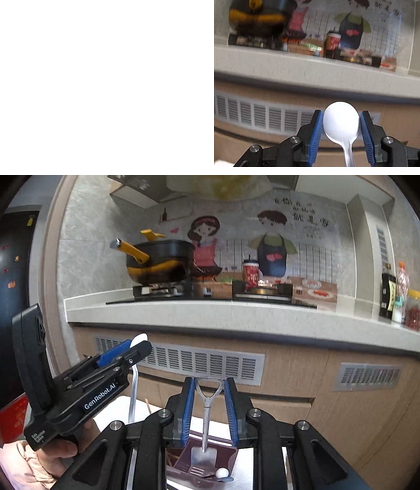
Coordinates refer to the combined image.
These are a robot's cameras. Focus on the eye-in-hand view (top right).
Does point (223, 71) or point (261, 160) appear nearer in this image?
point (261, 160)

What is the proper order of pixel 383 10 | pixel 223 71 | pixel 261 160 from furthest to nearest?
pixel 383 10 → pixel 223 71 → pixel 261 160

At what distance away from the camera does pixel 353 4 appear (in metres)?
0.79

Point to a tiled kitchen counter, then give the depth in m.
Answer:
(296, 65), 0.255 m

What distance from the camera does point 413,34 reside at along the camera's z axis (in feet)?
2.79

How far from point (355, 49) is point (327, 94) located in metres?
0.65

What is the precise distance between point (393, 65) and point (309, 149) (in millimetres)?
999

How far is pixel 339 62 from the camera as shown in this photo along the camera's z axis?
269 millimetres

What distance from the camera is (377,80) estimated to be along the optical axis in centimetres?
27.4

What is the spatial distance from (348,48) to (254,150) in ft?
2.79

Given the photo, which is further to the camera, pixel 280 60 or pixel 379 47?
pixel 379 47

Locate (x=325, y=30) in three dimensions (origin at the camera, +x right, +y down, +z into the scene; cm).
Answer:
(4.6, -33.2, 81.1)

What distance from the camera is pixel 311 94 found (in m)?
0.29

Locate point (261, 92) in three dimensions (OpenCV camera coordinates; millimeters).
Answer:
(-123, 20, 284)

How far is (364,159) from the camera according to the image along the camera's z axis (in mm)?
344

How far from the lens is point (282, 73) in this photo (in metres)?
0.26

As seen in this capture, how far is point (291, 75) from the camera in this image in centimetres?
25.8

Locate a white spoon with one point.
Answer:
[341,123]

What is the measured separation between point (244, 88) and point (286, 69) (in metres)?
0.12
